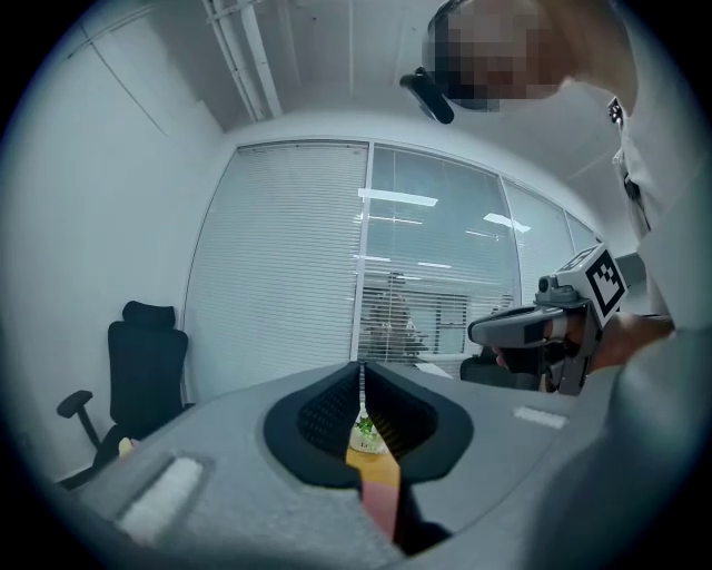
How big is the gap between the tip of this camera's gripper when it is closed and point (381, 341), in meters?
0.752

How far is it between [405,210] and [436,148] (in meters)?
0.680

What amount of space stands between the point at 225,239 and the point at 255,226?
0.706 ft

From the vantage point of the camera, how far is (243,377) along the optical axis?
0.748 meters

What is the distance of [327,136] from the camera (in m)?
0.955

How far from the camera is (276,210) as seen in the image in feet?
2.912

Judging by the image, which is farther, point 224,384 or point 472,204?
point 472,204

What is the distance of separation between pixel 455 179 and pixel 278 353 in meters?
1.556

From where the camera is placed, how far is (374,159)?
970mm

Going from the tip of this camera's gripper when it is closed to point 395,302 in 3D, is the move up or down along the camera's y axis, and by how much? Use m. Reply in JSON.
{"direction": "down", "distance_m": 0.044}

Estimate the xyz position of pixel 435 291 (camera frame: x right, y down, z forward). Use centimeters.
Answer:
(41.9, 4.2, 85.6)

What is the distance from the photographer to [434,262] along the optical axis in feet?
2.881

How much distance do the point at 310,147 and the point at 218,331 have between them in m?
1.328

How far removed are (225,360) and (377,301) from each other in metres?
0.919

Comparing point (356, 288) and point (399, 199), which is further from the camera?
point (399, 199)

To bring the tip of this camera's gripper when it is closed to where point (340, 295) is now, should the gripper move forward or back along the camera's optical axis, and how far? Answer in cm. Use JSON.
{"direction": "forward", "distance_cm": 72.7}

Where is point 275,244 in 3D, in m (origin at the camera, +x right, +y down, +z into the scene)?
(-0.453, -0.215, 0.859)

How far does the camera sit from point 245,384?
0.745m

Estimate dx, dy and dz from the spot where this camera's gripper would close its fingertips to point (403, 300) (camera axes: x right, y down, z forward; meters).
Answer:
(0.227, 0.033, 0.735)

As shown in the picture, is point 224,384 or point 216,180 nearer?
point 224,384

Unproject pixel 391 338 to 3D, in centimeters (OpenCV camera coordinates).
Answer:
(16.9, 28.2, 81.7)

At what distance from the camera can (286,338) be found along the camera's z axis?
0.793 meters

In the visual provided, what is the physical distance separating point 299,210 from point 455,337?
1.129 metres

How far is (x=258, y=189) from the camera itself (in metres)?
0.904

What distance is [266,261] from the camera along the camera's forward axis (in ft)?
2.767
